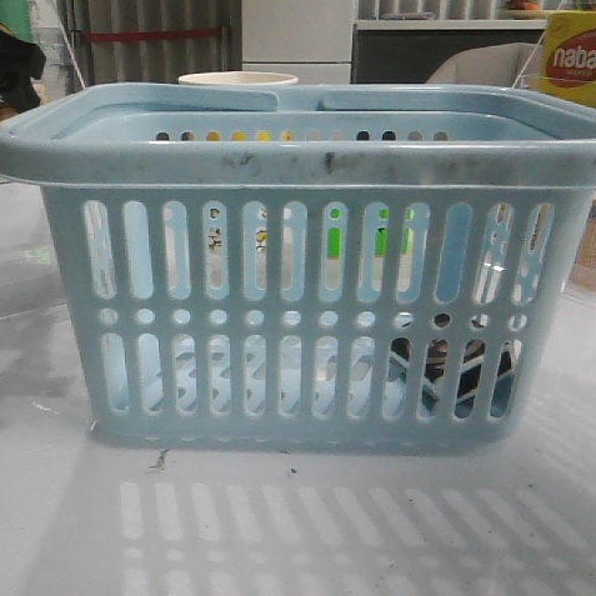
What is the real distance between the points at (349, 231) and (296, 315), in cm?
5.2
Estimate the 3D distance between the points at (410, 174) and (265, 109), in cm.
22.9
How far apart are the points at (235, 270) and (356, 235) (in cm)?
6.2
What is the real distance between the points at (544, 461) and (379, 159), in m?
0.211
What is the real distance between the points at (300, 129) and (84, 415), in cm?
25.9
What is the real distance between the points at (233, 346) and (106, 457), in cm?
10.5
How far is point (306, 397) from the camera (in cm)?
33.9
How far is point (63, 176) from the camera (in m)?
0.267
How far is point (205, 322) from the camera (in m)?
0.321
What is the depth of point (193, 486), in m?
0.335
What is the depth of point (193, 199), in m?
0.290
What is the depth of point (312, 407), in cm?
34.2
